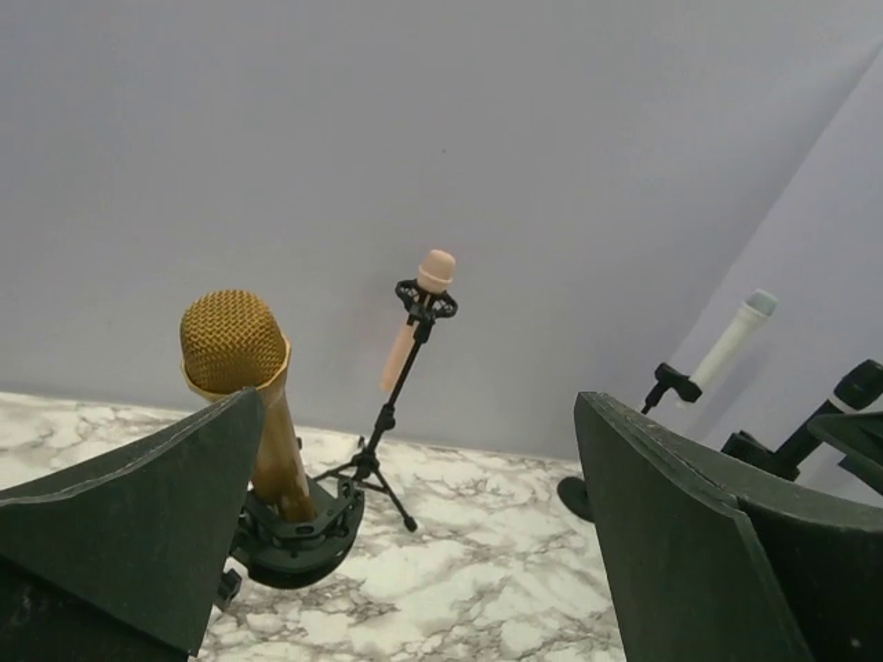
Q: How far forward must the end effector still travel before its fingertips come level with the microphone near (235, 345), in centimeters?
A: 6.4 centimetres
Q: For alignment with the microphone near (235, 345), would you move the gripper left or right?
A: left
